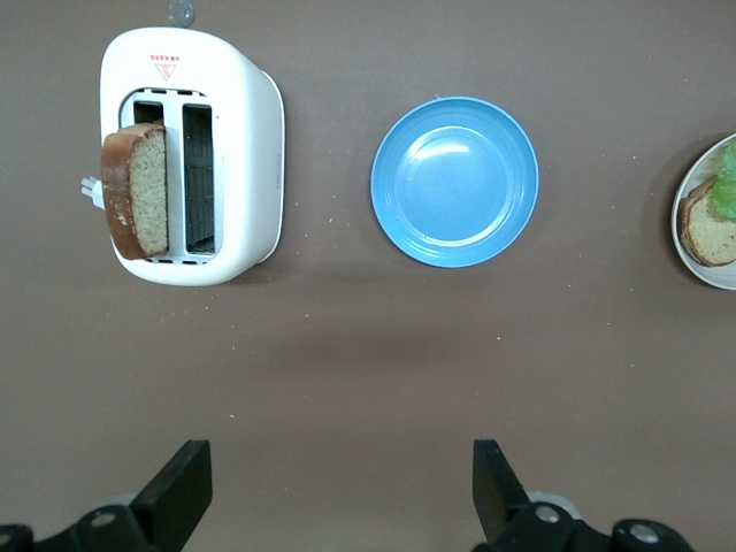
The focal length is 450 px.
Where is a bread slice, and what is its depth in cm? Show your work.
Pixel: (133, 152)
Edge pixels: (132, 126), (136, 258)
Span in pixels = sqrt((136 - 132)^2 + (258 - 126)^2) = 132 px
Actual span: about 10.1 cm
Depth = focal length * actual span / span in pixels = 450 * 10.1 / 132 = 34.4 cm
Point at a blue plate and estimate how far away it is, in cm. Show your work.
Pixel: (455, 169)
Edge pixels: (455, 97), (455, 267)
Span in pixels = 267 - 97 = 170 px
Actual span: about 19.7 cm
Depth = focal length * actual span / span in pixels = 450 * 19.7 / 170 = 52.1 cm
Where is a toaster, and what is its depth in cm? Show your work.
Pixel: (182, 77)
Edge pixels: (192, 30), (192, 284)
Span in pixels = 284 - 30 = 254 px
Actual span: about 21.5 cm
Depth = focal length * actual span / span in pixels = 450 * 21.5 / 254 = 38.1 cm
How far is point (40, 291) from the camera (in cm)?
57.1
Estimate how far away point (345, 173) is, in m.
0.543
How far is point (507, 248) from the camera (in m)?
0.567
